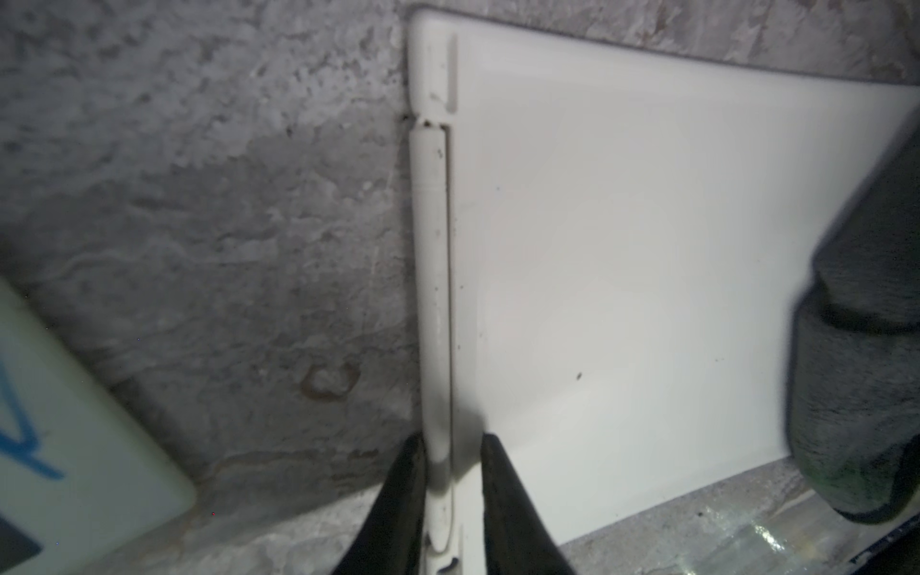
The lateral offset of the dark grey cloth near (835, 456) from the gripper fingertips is 15.5 cm to the right.
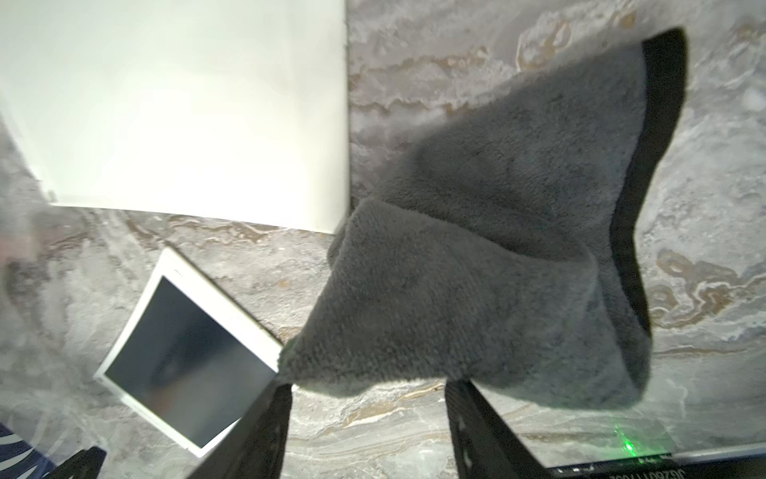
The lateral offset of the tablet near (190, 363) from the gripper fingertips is 18.3 cm to the left.
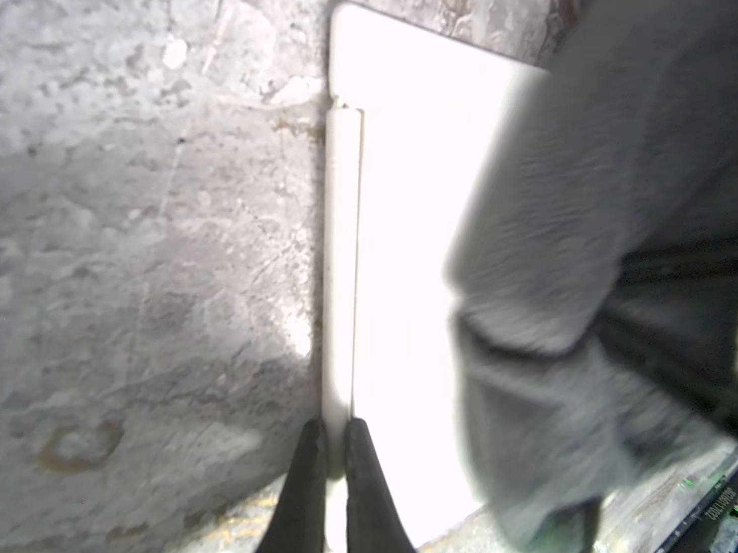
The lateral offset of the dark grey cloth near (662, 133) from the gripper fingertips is 9.3 cm to the right.
